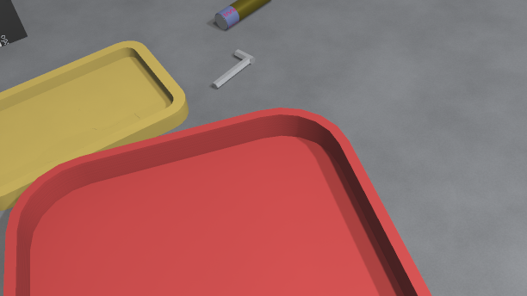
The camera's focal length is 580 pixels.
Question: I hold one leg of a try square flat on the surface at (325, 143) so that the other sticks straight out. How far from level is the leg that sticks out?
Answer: approximately 1°

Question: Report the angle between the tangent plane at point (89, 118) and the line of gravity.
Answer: approximately 90°

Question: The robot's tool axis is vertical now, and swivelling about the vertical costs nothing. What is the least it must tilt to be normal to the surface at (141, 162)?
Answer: approximately 90°

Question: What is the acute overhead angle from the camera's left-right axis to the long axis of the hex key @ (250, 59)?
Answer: approximately 48°

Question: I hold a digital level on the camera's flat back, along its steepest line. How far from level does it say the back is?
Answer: approximately 43°

